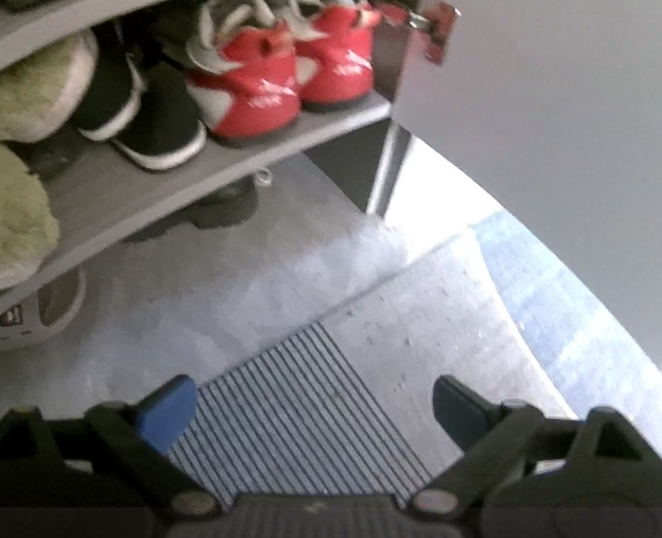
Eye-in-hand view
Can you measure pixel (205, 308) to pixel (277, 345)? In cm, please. 10.3
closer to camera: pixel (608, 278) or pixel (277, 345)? pixel (608, 278)
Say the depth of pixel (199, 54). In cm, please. 28.8
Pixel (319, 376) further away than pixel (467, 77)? yes
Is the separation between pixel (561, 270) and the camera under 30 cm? no
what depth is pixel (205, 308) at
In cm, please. 48.6
